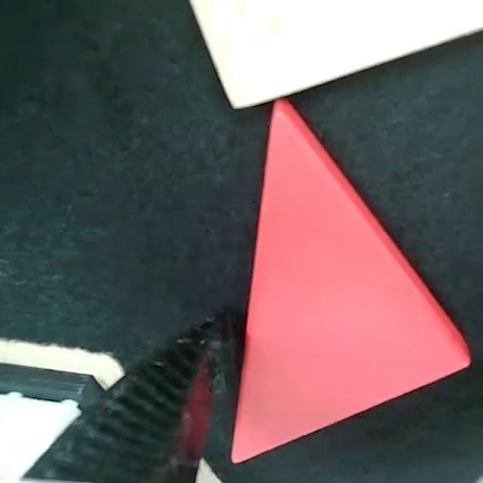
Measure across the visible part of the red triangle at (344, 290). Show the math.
Physical span ≈ 3.9 cm
Endpoints: (253, 280), (436, 301)
Apparent span = √((436 - 253)² + (301 - 280)²) = 184 px
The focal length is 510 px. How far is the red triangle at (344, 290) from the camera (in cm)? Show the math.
Distance from the camera = focal length × physical span / apparent span = 510 × 3.9 / 184 = 10.8 cm
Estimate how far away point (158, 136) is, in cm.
9.3
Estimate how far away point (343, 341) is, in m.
0.114
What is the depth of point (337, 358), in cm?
11.7
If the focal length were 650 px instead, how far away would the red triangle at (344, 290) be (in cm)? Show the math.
Distance from the camera = focal length × physical span / apparent span = 650 × 3.9 / 184 = 13.8 cm
